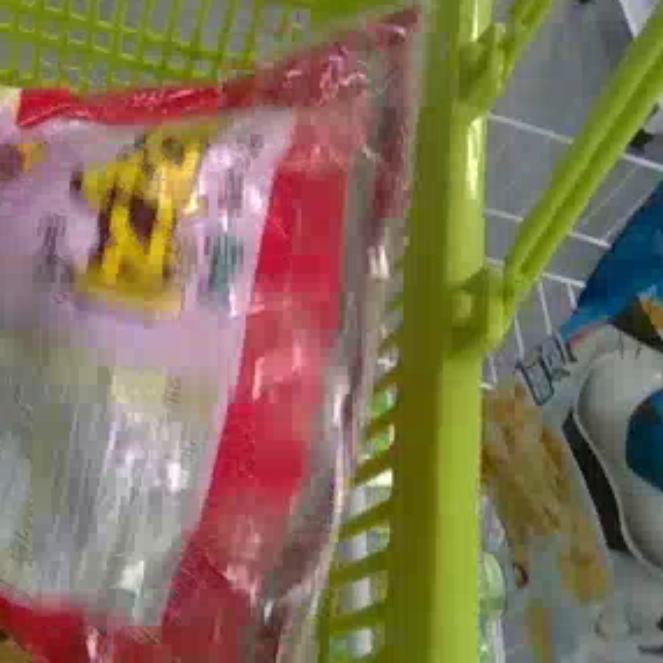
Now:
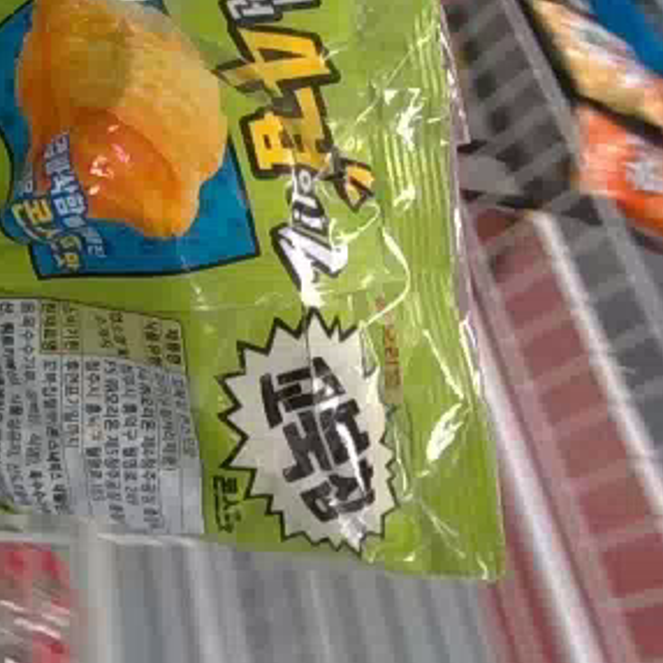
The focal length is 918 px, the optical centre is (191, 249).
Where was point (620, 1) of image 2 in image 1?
out of view
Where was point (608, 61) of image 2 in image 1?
out of view
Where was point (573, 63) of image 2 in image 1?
out of view
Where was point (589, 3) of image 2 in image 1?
out of view
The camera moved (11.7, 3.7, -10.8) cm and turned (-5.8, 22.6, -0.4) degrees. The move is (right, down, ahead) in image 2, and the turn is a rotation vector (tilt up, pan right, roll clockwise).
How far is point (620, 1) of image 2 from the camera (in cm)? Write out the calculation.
In image 1: out of view, so can't triangulate
Estimated depth ≈ 156.5 cm
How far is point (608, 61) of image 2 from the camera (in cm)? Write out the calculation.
In image 1: out of view, so can't triangulate
Estimated depth ≈ 139.0 cm
